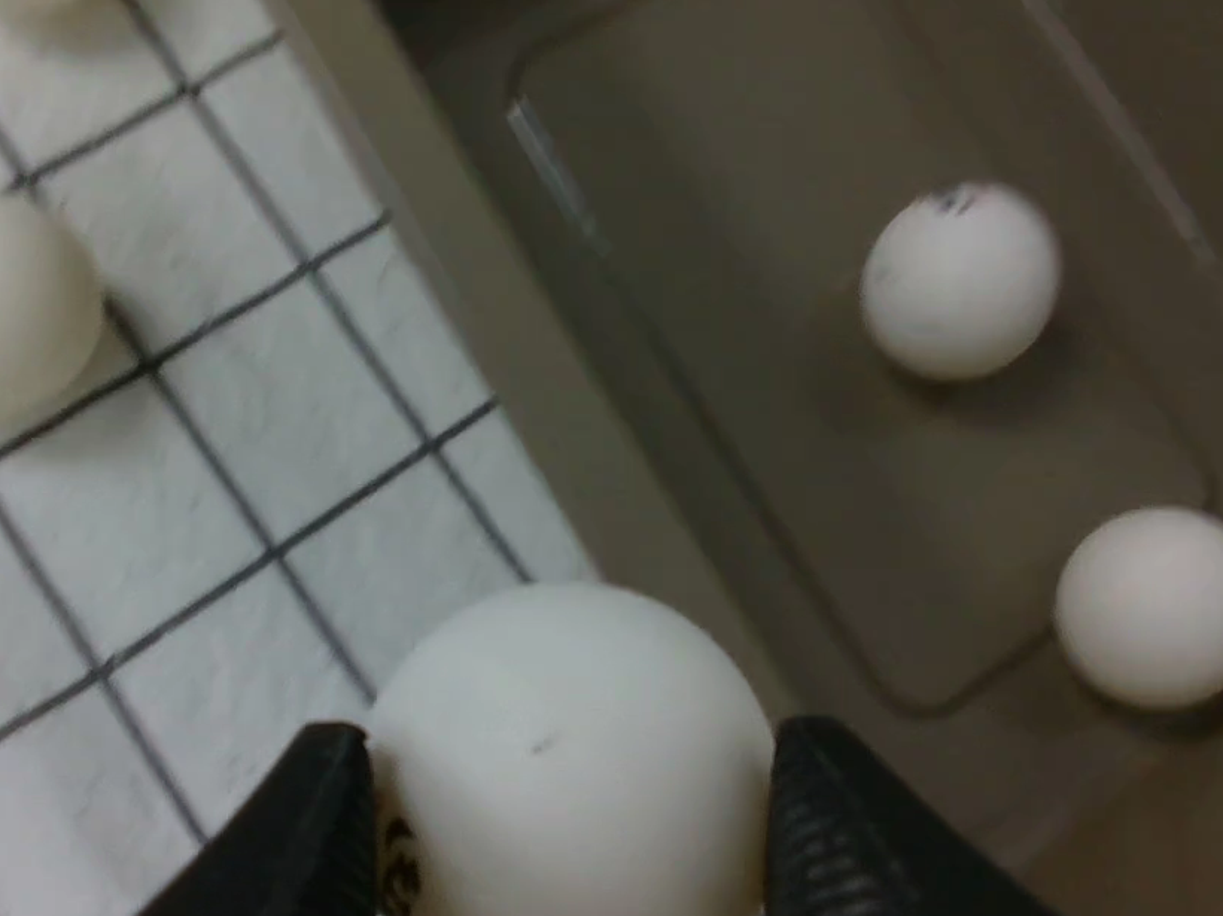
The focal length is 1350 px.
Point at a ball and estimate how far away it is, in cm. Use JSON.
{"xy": [963, 261], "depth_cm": 28.4}
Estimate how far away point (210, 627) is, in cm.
26.6
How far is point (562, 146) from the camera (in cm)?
30.7
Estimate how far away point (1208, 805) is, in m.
0.270
